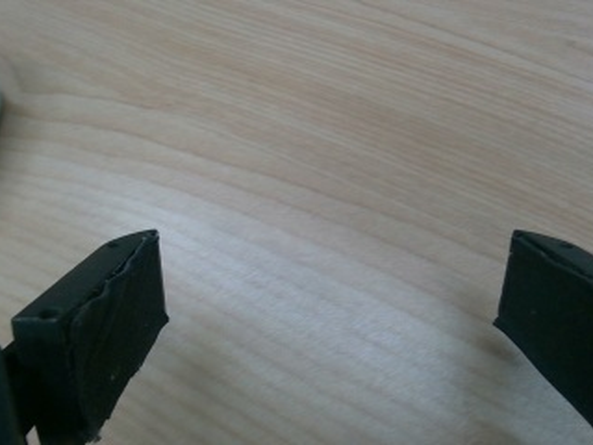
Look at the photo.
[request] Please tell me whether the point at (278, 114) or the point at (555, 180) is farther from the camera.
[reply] the point at (278, 114)
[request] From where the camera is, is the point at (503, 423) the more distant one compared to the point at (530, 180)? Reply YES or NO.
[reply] NO
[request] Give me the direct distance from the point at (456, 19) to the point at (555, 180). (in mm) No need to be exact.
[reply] around 80 millimeters
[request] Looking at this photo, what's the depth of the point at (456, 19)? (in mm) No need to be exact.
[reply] around 162 millimeters
